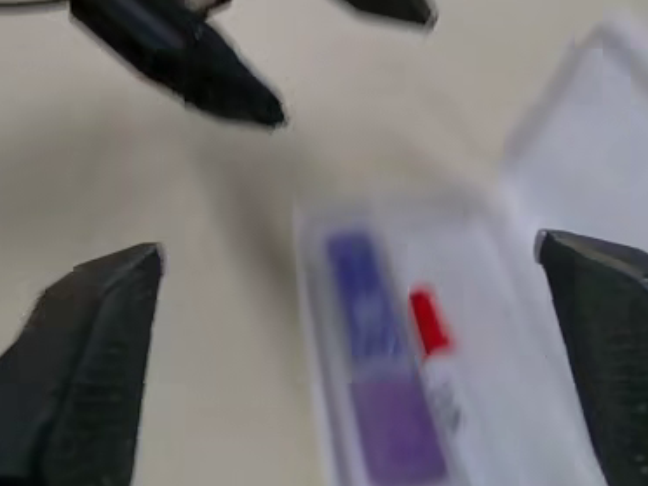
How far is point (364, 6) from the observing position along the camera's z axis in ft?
0.84

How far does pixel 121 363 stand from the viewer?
8.0cm

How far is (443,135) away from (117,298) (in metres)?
0.30

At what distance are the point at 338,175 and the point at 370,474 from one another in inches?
6.06

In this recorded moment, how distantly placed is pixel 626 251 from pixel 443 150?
26.2 centimetres

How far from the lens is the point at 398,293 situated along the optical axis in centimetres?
28.0

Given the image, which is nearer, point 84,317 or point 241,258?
point 84,317

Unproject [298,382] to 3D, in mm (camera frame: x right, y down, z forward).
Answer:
(-10, 53, 265)

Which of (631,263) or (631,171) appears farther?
(631,171)

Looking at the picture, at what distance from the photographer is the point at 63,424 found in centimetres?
6.2

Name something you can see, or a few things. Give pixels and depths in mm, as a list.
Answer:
- purple marker (370, 387): 252 mm
- red marker (431, 331): 267 mm

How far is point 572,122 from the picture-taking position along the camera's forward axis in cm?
26.0

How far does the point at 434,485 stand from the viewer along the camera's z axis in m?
0.23

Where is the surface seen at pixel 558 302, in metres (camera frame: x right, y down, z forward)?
(0.034, 0.008, 0.101)

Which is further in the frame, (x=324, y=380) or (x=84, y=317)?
(x=324, y=380)

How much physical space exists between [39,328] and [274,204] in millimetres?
260

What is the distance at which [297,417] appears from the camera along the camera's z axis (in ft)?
0.84

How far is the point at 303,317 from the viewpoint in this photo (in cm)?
28.2
